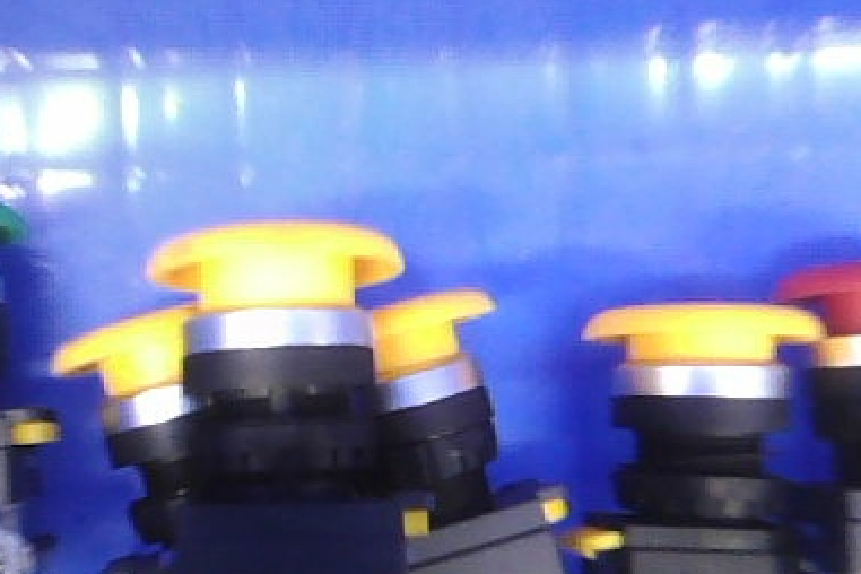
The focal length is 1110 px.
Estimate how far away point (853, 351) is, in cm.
18.7
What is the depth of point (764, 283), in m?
0.213
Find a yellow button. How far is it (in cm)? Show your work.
Location: (279, 263)
Edge pixels: (147, 269), (403, 260)
Apparent size = √((403 - 147)² + (269 - 260)²) = 256 px
Actual size ≈ 3.7 cm
Distance = focal length · actual size / apparent size = 1110 · 3.7 / 256 = 16.0 cm
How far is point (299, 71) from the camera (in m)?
0.213
